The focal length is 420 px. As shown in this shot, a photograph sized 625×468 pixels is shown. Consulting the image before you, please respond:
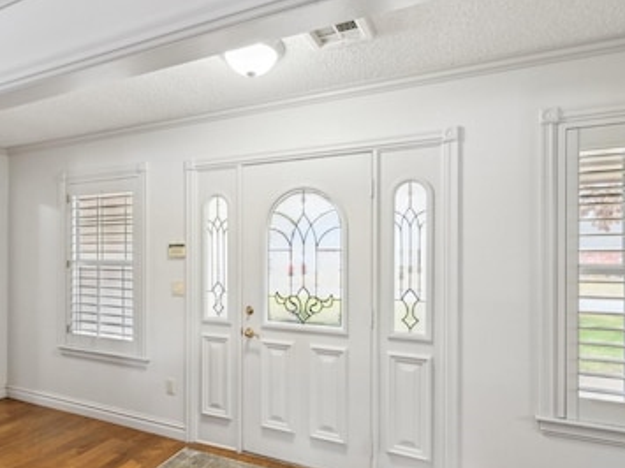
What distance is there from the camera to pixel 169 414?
3035 mm

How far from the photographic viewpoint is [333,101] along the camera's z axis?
2.66 m

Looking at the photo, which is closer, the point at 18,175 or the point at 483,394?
the point at 483,394

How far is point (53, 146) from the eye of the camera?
3.57 meters

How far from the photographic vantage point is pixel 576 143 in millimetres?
2169

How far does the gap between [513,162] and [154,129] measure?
8.10 ft

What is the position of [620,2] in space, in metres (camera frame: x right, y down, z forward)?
(1.23, -0.93, 1.85)

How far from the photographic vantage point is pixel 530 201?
2226 mm

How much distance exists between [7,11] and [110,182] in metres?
1.92

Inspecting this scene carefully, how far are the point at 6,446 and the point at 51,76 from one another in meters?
2.77

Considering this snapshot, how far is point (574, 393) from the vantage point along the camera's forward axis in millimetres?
2097

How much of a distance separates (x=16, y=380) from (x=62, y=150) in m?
2.20

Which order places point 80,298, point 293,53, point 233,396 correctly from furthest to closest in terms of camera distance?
point 80,298, point 233,396, point 293,53

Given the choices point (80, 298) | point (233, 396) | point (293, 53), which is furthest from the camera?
point (80, 298)

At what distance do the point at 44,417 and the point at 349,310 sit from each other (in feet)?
9.16

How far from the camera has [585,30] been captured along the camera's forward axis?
2.05 m

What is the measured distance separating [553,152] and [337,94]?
3.99ft

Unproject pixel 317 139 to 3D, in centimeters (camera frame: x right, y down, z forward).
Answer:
(1, -59, 269)

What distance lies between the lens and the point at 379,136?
8.35ft

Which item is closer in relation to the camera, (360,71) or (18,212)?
(360,71)

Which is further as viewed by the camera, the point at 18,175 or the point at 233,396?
the point at 18,175

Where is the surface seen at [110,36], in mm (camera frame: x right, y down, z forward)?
(-655, -629, 1326)

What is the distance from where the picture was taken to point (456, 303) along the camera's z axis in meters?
2.32
